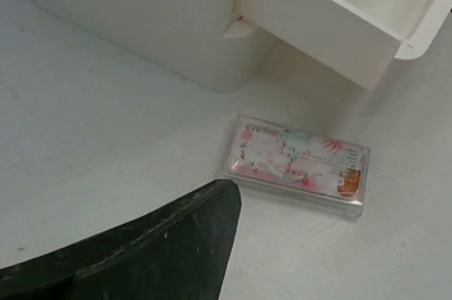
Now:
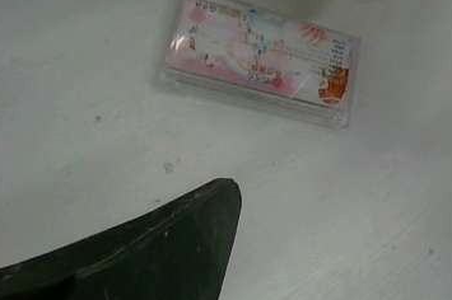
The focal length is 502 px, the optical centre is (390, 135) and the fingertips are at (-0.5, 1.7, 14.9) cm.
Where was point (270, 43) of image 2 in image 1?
[300, 153]
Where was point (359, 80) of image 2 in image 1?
[370, 179]
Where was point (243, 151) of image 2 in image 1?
[277, 235]
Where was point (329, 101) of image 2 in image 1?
[345, 194]
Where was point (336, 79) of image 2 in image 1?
[351, 178]
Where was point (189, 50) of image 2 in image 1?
[240, 159]
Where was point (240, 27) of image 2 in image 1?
[277, 142]
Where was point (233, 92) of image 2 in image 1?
[272, 190]
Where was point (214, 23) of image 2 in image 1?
[259, 140]
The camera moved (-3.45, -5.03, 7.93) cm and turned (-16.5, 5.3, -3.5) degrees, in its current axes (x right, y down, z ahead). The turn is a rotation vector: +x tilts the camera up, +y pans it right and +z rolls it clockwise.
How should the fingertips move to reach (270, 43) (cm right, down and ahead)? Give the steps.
In image 1: (300, 153)
Lens distortion: small
With the camera's turn undone = (300, 153) rotated by (16.5, -5.3, 3.5) degrees = (250, -3)
Shift in y = -3 - 43 = -46 px
Pixels from centre = -3 - 135 = -138 px
Depth = (focal length * move down - pixels from centre * move ahead) / shift = (502 * (-5.03) - (-138) * 7.93) / (-46) = (-2525.06 - (-1094.34)) / (-46) = -1430.72 / (-46) = 31.1 cm
Right of the camera = (x - centre x) * depth / focal length = (270 - 390) * 31.1 / 502 = -7.4 cm
Down from the camera = (y - centre y) * depth / focal length = (43 - 135) * 31.1 / 502 = -5.7 cm
From the fingertips = (right, down, depth) - fingertips = (-7.4, -5.7, 31.1) - (-0.5, 1.7, 14.9) = (-6.9, -7.4, 16.2) cm
Between the fingers? no
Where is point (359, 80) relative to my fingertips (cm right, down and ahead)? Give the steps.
In image 1: (370, 179)
Lens distortion: small
With the camera's turn undone = (370, 179) rotated by (16.5, -5.3, 3.5) degrees = (324, 30)
Shift in y = 30 - 80 = -50 px
Pixels from centre = 30 - 135 = -105 px
Depth = (focal length * move down - pixels from centre * move ahead) / shift = (502 * (-5.03) - (-105) * 7.93) / (-50) = (-2525.06 - (-832.65)) / (-50) = -1692.41 / (-50) = 33.8 cm
Right of the camera = (x - centre x) * depth / focal length = (359 - 390) * 33.8 / 502 = -2.1 cm
Down from the camera = (y - centre y) * depth / focal length = (80 - 135) * 33.8 / 502 = -3.7 cm
From the fingertips = (right, down, depth) - fingertips = (-2.1, -3.7, 33.8) - (-0.5, 1.7, 14.9) = (-1.6, -5.4, 18.9) cm
Between the fingers? no
